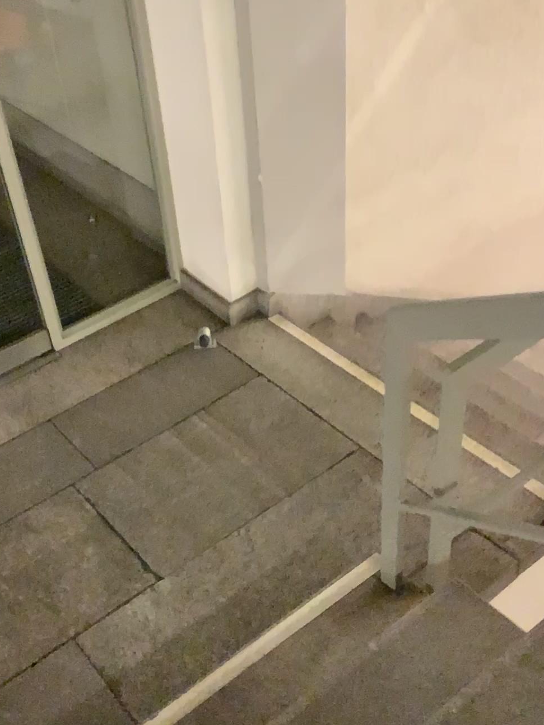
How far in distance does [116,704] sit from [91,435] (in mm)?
1113

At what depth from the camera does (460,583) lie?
246 cm

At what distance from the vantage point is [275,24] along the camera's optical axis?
320 centimetres

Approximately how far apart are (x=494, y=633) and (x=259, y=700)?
1.99 ft

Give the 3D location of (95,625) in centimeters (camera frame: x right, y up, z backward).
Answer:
(-53, -79, -265)

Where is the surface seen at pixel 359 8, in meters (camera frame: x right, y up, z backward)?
(0.33, 1.35, -3.45)

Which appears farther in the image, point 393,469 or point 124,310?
point 124,310

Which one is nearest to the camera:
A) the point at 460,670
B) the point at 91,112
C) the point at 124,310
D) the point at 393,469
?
the point at 460,670

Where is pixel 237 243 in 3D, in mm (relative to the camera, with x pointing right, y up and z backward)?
(-136, 478, -3583)

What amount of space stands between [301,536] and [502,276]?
2.59 meters

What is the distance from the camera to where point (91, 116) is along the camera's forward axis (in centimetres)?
420

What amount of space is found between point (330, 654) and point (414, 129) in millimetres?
2506

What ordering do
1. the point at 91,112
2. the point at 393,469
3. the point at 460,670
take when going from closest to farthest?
the point at 460,670 → the point at 393,469 → the point at 91,112

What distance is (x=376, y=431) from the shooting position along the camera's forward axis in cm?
314

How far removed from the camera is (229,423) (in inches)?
130

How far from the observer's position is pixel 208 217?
3640 mm

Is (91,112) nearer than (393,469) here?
No

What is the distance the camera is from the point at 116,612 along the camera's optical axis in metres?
2.68

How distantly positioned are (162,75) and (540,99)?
2148 mm

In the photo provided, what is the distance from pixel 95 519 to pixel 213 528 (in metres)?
0.40

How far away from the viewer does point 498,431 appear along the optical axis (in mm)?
3312

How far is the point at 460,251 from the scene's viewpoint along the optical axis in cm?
463

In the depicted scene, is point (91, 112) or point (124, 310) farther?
point (91, 112)
